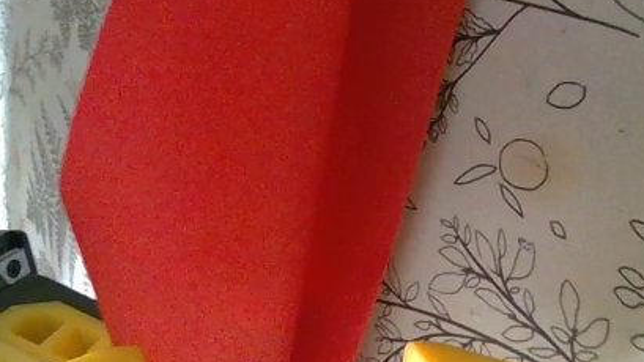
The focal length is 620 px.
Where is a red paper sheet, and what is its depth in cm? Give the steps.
Position in the image: (260, 85)
Edge pixels: (91, 61), (416, 157)
Span in the image = √((416 − 91)² + (157 − 61)²) = 339 px
True span ≈ 6.2 cm
Distance from the camera = focal length × true span / span in the image = 620 × 6.2 / 339 = 11.3 cm
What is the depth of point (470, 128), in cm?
11.1
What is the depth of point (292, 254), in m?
0.113
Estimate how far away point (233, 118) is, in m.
0.105
